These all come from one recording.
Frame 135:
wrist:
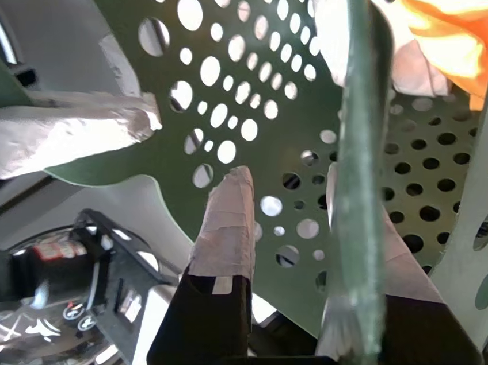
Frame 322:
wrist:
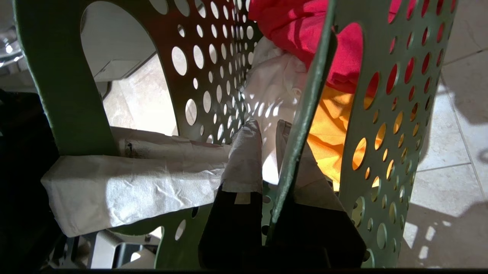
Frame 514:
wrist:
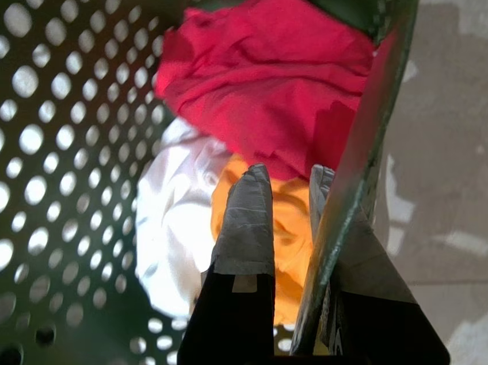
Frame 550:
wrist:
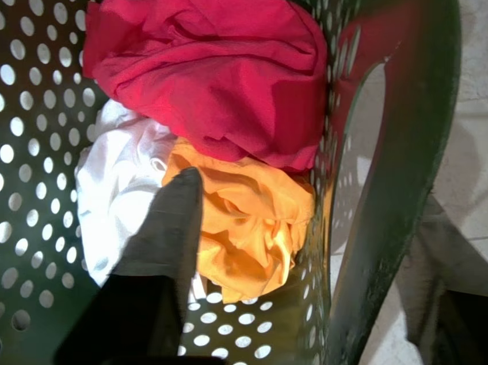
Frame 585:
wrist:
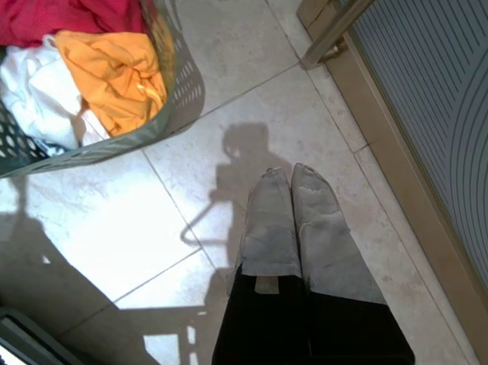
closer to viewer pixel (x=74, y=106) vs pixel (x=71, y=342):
pixel (x=74, y=106)
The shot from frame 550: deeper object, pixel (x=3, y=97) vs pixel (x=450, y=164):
pixel (x=450, y=164)
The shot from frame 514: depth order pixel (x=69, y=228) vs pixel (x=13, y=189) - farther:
pixel (x=69, y=228)
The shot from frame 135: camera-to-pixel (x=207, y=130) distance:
22.4 cm
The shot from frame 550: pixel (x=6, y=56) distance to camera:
19.4 cm
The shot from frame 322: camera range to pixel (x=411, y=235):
51.1 cm
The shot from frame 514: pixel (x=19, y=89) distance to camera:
20.5 cm
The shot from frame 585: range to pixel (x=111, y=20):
49.2 cm
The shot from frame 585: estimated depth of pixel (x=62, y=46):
47.5 cm
